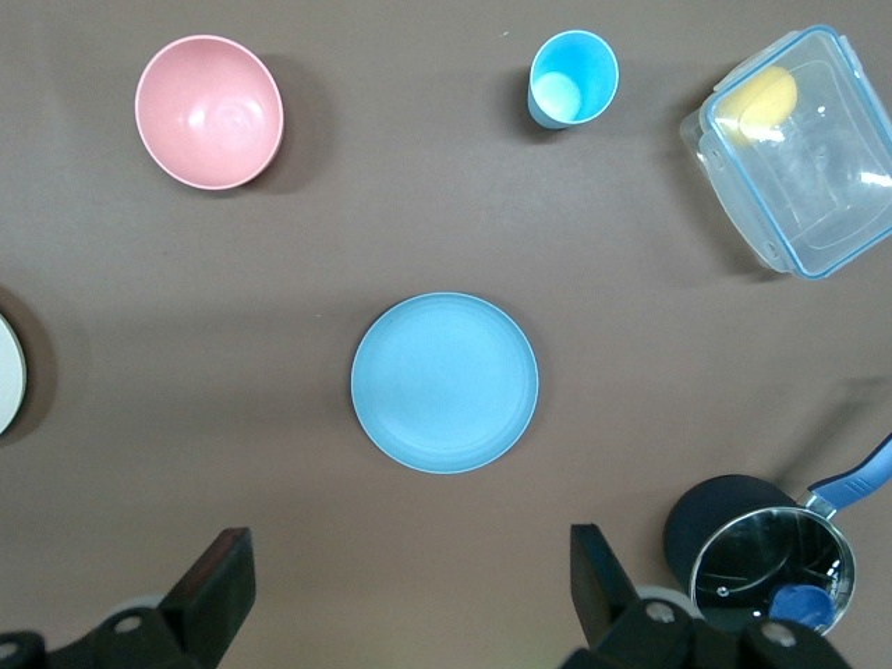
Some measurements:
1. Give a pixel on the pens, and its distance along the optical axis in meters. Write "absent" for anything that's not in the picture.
absent
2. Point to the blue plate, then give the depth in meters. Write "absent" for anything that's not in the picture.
<443, 383>, 0.597 m
